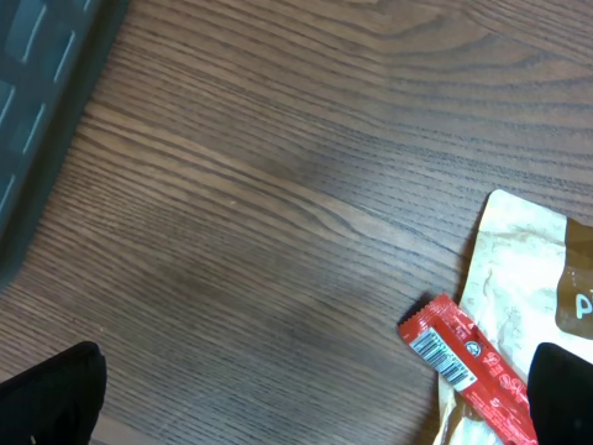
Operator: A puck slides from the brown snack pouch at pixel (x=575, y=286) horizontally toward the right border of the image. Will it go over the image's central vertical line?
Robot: no
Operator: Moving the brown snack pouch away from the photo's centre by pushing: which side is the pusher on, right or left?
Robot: left
